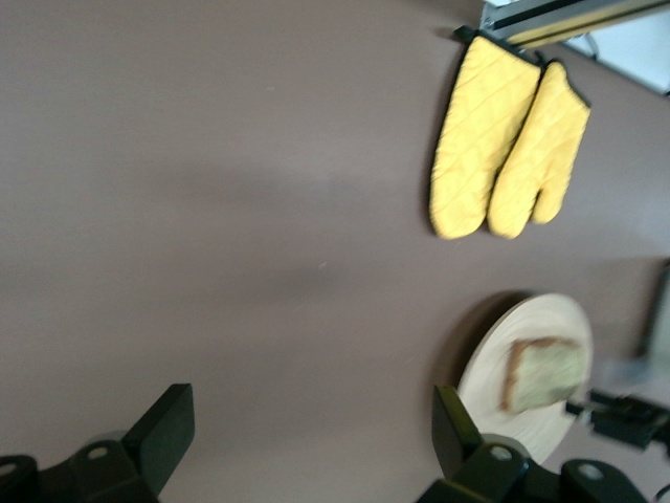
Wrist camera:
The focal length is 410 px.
* **the plate range from camera (cm):** 60
* **pixel (611, 216) z-depth (cm):** 69
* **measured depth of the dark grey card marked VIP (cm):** not in the image
